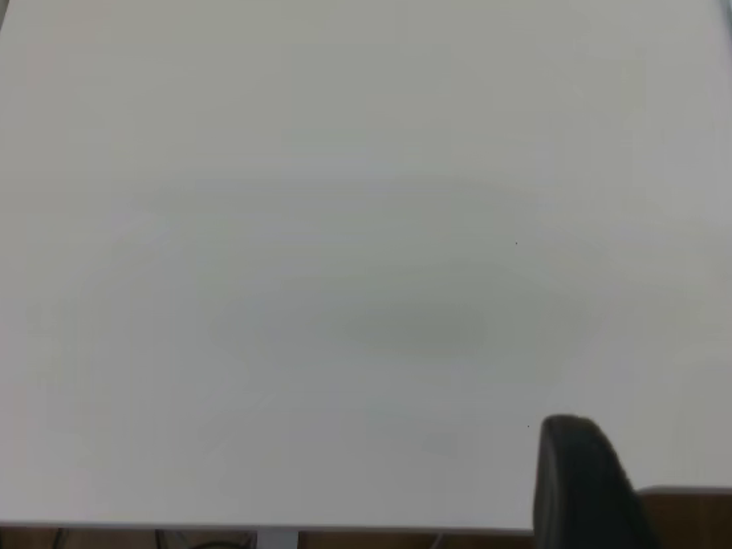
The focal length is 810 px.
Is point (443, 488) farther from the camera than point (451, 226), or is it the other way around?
For point (443, 488) versus point (451, 226), the deeper object is point (451, 226).

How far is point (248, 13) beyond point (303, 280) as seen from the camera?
Point (248, 13) is more remote from the camera than point (303, 280) by 4.1 in.

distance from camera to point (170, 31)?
The distance from the camera to point (170, 31) is 24.4 in.

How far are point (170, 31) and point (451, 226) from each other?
A straight line from point (170, 31) to point (451, 226) would be 10.6 in long.

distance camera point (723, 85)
Along the camera's viewing axis, point (723, 85) is 22.1 in out.

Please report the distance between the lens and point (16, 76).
Seen from the camera, point (16, 76) lies at a depth of 23.9 in.

